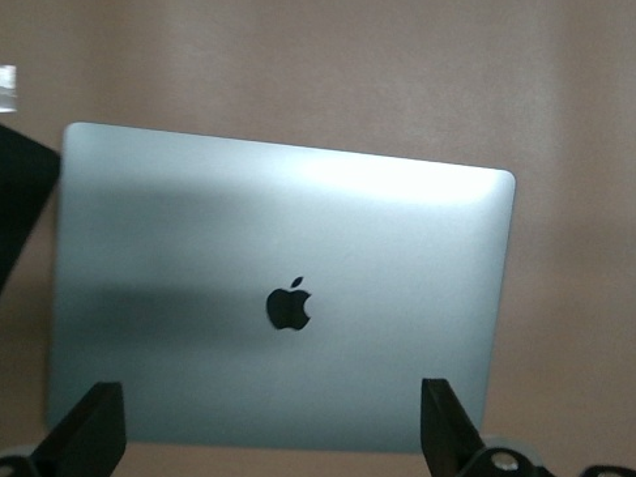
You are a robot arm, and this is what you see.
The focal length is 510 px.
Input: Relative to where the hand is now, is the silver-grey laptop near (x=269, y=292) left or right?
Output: Left
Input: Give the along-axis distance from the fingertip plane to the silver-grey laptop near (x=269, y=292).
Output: ~17.8 centimetres
